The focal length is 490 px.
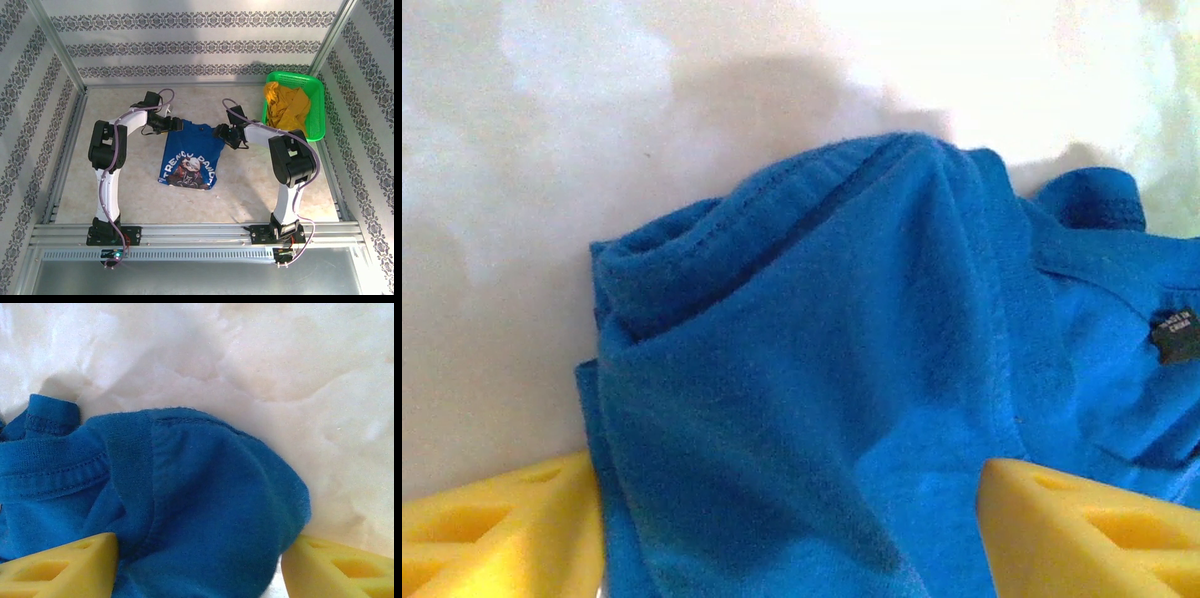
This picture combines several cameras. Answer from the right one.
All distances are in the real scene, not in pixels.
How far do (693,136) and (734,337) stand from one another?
0.141ft

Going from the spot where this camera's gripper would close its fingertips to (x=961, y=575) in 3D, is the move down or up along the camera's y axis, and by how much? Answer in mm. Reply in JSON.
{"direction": "down", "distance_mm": 29}

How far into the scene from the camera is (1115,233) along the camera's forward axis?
0.131m

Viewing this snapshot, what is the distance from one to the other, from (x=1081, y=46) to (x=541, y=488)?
0.627 feet

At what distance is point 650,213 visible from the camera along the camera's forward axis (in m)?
0.092

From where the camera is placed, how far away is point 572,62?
82 millimetres

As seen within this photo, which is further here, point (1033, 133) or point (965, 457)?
point (1033, 133)

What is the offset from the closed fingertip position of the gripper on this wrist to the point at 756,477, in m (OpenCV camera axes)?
(-0.007, -0.006, -0.015)

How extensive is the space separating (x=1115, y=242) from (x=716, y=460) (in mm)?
118

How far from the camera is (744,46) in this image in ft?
0.319

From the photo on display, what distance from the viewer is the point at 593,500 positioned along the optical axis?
0.086 metres

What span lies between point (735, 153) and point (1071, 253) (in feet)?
0.274

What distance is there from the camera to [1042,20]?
14.4 centimetres

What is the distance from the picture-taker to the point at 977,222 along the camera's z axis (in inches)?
3.97

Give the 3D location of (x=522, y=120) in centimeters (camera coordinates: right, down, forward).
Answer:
(-4.4, -3.0, 7.9)

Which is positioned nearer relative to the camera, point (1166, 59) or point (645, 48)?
point (645, 48)

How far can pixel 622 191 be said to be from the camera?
8.9 cm

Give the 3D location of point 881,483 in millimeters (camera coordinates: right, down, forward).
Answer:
(18, 37, 101)

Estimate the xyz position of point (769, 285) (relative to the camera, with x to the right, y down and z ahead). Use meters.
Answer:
(-0.004, -0.003, 0.078)

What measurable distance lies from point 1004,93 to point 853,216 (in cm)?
8.8

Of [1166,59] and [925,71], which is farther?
[1166,59]

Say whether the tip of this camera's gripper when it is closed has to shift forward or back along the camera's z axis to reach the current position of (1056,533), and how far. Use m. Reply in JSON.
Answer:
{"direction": "back", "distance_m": 0.026}

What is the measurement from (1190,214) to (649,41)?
237 millimetres

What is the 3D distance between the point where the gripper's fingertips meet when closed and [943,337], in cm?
4.0

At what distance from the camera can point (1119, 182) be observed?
5.98 inches

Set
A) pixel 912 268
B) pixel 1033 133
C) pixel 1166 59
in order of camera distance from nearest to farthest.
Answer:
pixel 912 268 < pixel 1033 133 < pixel 1166 59

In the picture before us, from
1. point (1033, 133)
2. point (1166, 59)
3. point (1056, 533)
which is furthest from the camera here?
point (1166, 59)
